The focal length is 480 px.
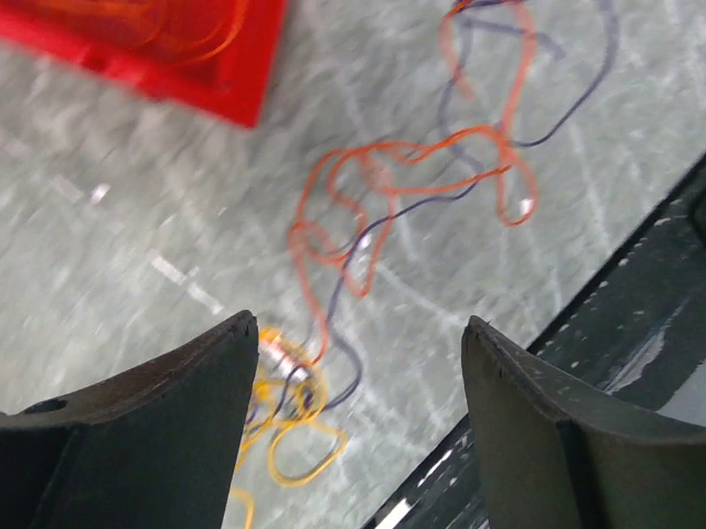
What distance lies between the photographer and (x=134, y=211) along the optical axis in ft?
0.838

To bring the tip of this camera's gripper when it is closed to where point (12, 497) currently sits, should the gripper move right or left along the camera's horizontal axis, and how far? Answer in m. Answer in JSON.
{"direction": "left", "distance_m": 0.041}

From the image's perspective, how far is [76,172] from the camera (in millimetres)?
247

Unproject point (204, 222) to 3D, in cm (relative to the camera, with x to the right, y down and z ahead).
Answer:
(-8.0, -2.3, 26.3)

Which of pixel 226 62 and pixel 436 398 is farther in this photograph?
pixel 436 398

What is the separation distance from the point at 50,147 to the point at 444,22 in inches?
8.56

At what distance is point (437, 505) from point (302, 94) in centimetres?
28.2

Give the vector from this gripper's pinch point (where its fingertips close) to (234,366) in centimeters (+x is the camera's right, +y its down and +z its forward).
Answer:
(-3.3, 0.8, -2.4)

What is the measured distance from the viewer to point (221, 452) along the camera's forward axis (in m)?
0.116

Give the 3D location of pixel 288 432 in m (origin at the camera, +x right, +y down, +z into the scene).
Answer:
(-0.039, 0.104, 0.296)

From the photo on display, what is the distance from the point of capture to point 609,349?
0.329 metres

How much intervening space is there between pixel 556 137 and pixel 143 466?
0.291m

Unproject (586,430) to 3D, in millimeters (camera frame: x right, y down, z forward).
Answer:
(32, 22, 62)

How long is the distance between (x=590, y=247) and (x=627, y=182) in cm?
5.0

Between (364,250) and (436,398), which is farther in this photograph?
(436,398)

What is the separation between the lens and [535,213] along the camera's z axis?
0.299m

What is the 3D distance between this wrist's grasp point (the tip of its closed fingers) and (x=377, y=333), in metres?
0.148

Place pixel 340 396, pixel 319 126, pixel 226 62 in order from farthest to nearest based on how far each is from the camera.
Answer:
pixel 340 396
pixel 319 126
pixel 226 62

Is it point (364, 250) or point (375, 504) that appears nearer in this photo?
point (364, 250)

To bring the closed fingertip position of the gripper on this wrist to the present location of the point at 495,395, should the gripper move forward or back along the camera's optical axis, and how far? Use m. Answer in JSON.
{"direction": "back", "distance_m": 0.046}

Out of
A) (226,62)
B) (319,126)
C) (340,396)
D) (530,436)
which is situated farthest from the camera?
(340,396)

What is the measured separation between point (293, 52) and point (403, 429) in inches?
9.33

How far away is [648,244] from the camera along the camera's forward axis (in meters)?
0.319

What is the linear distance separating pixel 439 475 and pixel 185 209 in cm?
23.7

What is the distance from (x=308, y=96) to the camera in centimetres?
26.0

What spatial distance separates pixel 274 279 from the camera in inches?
10.86

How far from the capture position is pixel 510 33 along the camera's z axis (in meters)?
0.274
